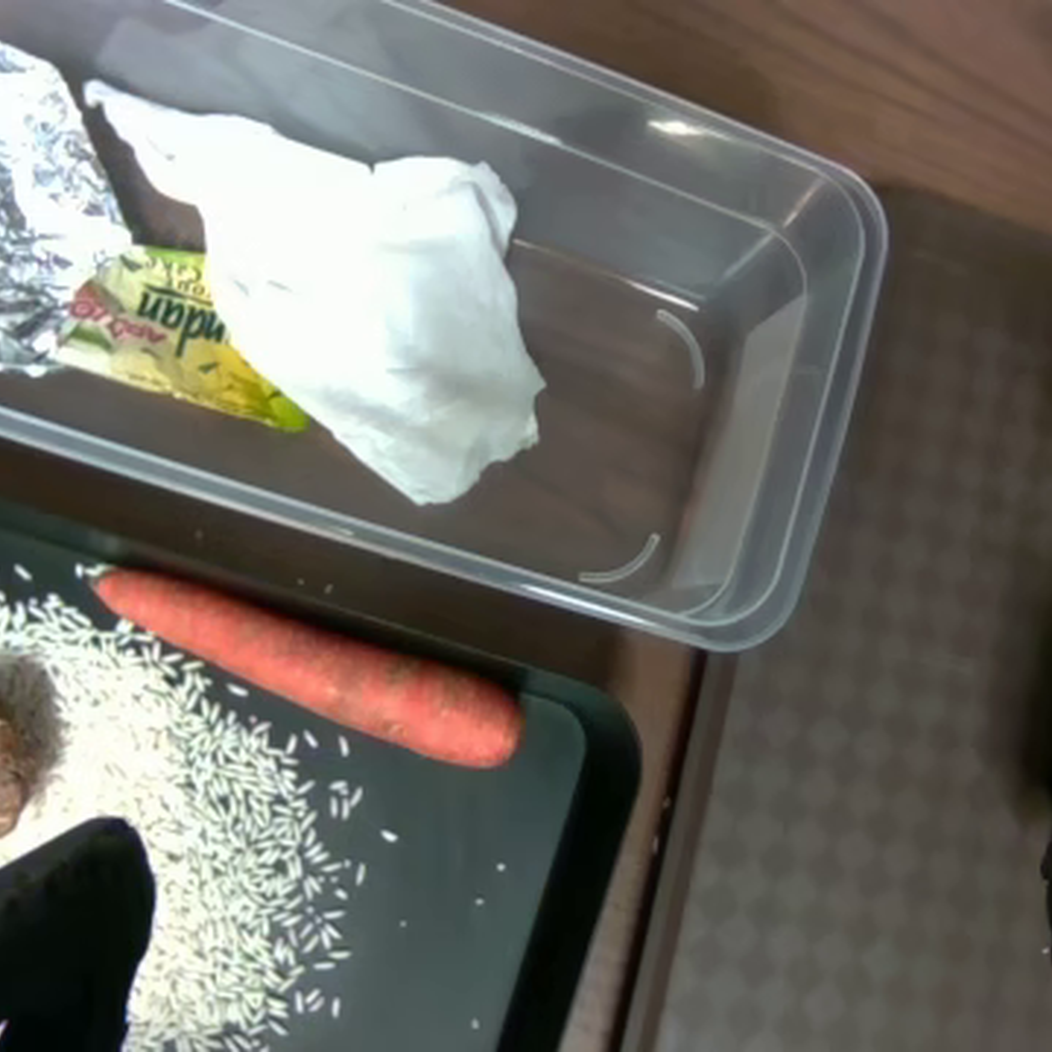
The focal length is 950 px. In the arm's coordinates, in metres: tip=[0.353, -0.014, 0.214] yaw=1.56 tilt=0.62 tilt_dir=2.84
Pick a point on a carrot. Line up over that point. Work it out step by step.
Carrot: at (404, 699)
Where the gripper would land: (469, 722)
Error right in the image: about -0.019 m
Error up in the image: about 0.007 m
Image right, in the arm's axes = (cos(yaw), sin(yaw)) = (cos(1.56), sin(1.56)) = (0.011, 1.000)
Image up, in the arm's axes = (-sin(yaw), cos(yaw)) = (-1.000, 0.011)
Move = error right * image right + error up * image up = -0.019 * (0.011, 1.000) + 0.007 * (-1.000, 0.011) = (-0.007, -0.019) m
Target = tip + move = (0.353, -0.014) + (-0.007, -0.019) = (0.346, -0.033) m
Distance to move = sqrt((-0.007)^2 + (-0.019)^2) = 0.02025 m
Already lined up (within 0.02 m)? 0.02025 >= 0.02, so no
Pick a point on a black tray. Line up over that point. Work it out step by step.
Black tray: at (457, 980)
Where the gripper would land: (469, 722)
Error right in the image: about 0.000 m
Error up in the image: about -0.083 m
Image right, in the arm's axes = (cos(yaw), sin(yaw)) = (cos(1.56), sin(1.56)) = (0.011, 1.000)
Image up, in the arm's axes = (-sin(yaw), cos(yaw)) = (-1.000, 0.011)
Move = error right * image right + error up * image up = 0.000 * (0.011, 1.000) + (-0.083) * (-1.000, 0.011) = (0.083, -0.001) m
Target = tip + move = (0.353, -0.014) + (0.083, -0.001) = (0.436, -0.015) m
Distance to move = sqrt(0.083^2 + (-0.001)^2) = 0.083 m
Already lined up (within 0.02 m)? 0.083 >= 0.02, so no
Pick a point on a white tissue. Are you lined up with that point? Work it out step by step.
White tissue: at (357, 281)
Where the gripper would land: (469, 722)
Error right in the image: about -0.037 m
Error up in the image: about 0.134 m
Image right, in the arm's axes = (cos(yaw), sin(yaw)) = (cos(1.56), sin(1.56)) = (0.011, 1.000)
Image up, in the arm's axes = (-sin(yaw), cos(yaw)) = (-1.000, 0.011)
Move = error right * image right + error up * image up = -0.037 * (0.011, 1.000) + 0.134 * (-1.000, 0.011) = (-0.134, -0.036) m
Target = tip + move = (0.353, -0.014) + (-0.134, -0.036) = (0.219, -0.050) m
Distance to move = sqrt((-0.134)^2 + (-0.036)^2) = 0.139 m
Lined up (within 0.02 m)? 0.139 >= 0.02, so no
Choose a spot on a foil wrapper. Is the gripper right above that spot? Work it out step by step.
Foil wrapper: at (1, 229)
Where the gripper would land: (469, 722)
Error right in the image: about -0.143 m
Error up in the image: about 0.145 m
Image right, in the arm's axes = (cos(yaw), sin(yaw)) = (cos(1.56), sin(1.56)) = (0.011, 1.000)
Image up, in the arm's axes = (-sin(yaw), cos(yaw)) = (-1.000, 0.011)
Move = error right * image right + error up * image up = -0.143 * (0.011, 1.000) + 0.145 * (-1.000, 0.011) = (-0.147, -0.141) m
Target = tip + move = (0.353, -0.014) + (-0.147, -0.141) = (0.206, -0.155) m
Distance to move = sqrt((-0.147)^2 + (-0.141)^2) = 0.204 m
Lined up (within 0.02 m)? 0.204 >= 0.02, so no
